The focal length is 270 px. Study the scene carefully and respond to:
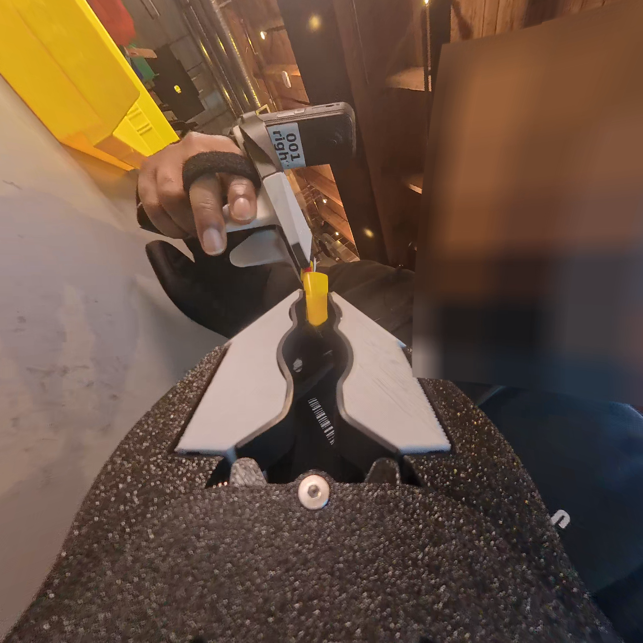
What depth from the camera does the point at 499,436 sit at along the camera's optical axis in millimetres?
67

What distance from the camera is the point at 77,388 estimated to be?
0.449 feet

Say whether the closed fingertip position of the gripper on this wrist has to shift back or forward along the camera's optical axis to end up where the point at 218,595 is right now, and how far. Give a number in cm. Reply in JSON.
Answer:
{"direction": "back", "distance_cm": 11.3}

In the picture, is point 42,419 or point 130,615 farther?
point 42,419

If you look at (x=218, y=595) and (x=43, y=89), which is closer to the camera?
(x=218, y=595)

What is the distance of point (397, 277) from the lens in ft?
1.299

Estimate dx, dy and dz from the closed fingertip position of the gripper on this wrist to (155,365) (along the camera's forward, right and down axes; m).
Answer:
(0.054, -0.127, 0.048)

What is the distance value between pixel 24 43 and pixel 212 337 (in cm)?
32.8

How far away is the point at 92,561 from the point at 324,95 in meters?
4.540

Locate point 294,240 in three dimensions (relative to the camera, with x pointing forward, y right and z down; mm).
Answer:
(161, -16, -48)

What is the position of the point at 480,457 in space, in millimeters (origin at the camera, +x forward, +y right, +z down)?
(62, 37, 31)

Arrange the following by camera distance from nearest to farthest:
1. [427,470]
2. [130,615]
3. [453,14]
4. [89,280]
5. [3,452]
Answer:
[130,615], [427,470], [3,452], [89,280], [453,14]

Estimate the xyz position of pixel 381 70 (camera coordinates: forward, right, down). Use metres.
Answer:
(3.209, 0.715, -2.982)

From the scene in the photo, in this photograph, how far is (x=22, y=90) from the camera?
26.6cm

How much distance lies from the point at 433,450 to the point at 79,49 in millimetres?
438

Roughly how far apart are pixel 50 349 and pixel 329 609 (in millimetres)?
171

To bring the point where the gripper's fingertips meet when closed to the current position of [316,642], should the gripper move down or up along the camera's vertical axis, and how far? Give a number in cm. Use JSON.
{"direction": "down", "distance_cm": 5.8}

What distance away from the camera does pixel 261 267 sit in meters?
0.428

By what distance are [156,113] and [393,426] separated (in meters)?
0.602

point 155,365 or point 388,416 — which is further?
point 155,365

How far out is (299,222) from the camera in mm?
168

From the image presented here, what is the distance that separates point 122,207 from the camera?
33.9 centimetres

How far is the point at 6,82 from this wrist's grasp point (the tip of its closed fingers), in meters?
0.391

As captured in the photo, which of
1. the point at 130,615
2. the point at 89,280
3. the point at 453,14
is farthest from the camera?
the point at 453,14

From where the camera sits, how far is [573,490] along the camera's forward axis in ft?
0.643

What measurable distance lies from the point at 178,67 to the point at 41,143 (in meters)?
5.367

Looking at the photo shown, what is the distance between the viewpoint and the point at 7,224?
159 millimetres
